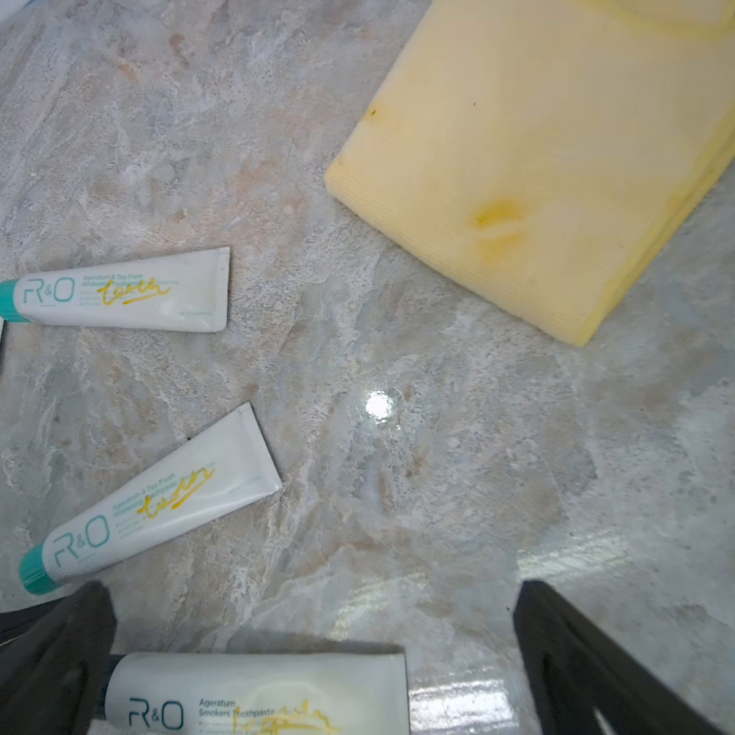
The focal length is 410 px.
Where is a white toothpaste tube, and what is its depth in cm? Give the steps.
Position in the image: (217, 473)
Endpoints: (25, 554), (265, 445)
Size in pixels = sqrt((265 - 25)^2 + (554 - 445)^2) = 264 px
True size: about 15.3 cm
Depth = focal length * true size / size in pixels = 410 * 15.3 / 264 = 23.8 cm
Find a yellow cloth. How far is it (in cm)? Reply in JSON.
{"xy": [555, 124], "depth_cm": 19.6}
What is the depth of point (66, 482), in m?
0.276
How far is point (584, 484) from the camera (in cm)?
19.3
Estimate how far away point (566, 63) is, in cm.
19.8
